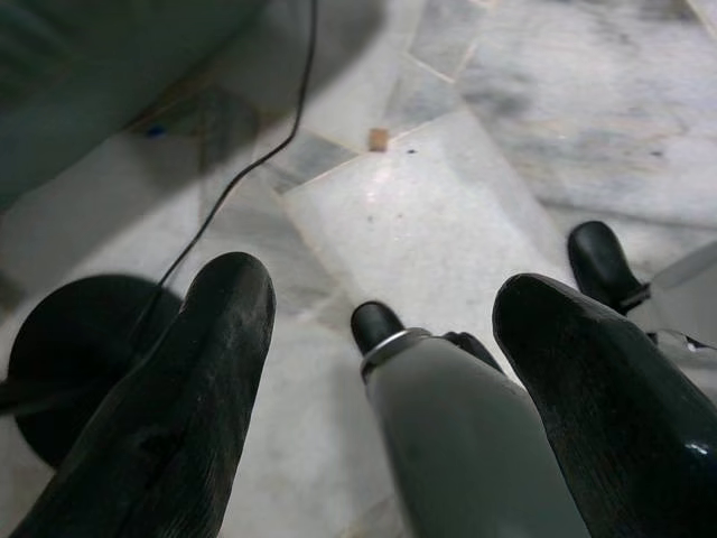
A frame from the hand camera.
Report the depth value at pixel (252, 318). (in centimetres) 8.3cm
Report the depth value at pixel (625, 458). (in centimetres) 6.2cm
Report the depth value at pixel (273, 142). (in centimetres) 62.3cm
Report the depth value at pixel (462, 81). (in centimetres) 62.6cm
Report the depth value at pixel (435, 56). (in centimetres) 62.5cm
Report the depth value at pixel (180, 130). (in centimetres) 62.1cm
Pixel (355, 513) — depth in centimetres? 63.1cm
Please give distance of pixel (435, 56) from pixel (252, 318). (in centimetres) 63.1cm
